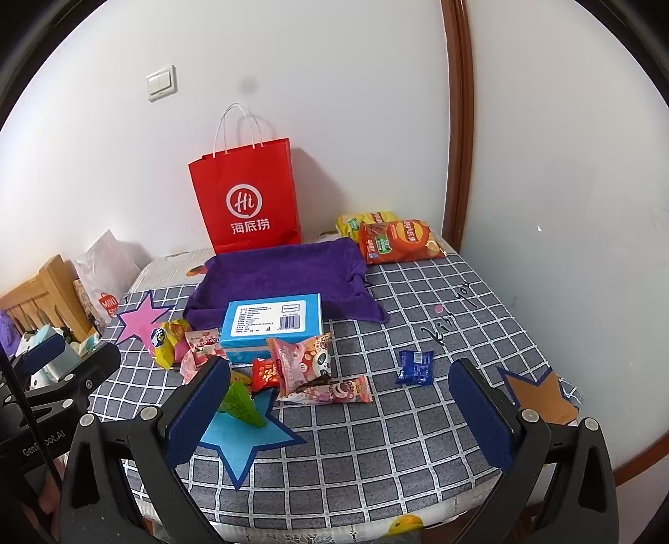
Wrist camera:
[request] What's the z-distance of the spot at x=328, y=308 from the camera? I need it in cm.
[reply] 43.9
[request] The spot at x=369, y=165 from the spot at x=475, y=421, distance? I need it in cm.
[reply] 68.6
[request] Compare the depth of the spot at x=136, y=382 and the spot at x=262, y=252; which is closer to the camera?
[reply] spot at x=136, y=382
